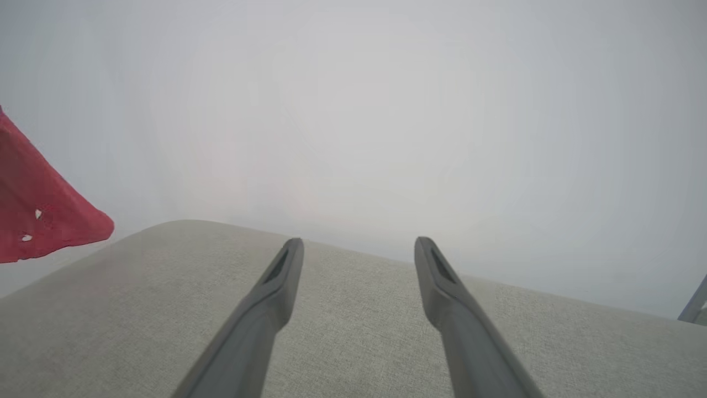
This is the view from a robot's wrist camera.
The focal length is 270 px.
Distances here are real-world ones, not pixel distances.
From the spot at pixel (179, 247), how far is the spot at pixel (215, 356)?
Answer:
48.8 centimeters
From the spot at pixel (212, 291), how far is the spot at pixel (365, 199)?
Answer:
31.4 centimeters
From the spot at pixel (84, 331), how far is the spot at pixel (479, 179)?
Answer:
58.3 centimeters
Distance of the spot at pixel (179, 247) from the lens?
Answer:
46.9 centimeters
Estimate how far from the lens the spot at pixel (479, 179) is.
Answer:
46.1 centimeters
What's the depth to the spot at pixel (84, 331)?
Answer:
31.1 centimeters
